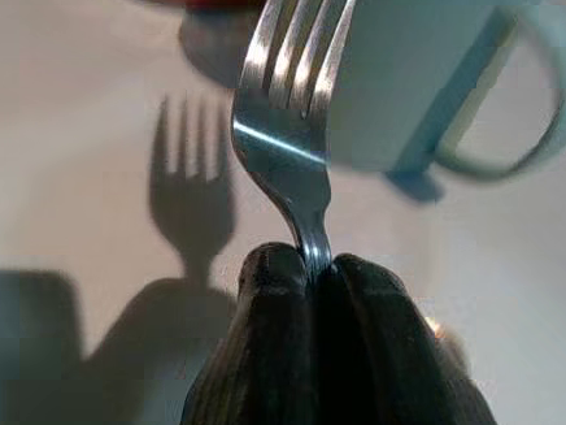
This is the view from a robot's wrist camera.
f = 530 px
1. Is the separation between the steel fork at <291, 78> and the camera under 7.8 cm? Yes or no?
no
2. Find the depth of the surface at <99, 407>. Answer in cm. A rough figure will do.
14 cm
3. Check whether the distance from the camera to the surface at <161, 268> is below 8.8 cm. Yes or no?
no
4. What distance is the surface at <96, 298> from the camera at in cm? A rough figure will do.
16 cm
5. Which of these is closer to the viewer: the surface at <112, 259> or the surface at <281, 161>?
the surface at <281, 161>
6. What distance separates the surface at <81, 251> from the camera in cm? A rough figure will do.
17 cm
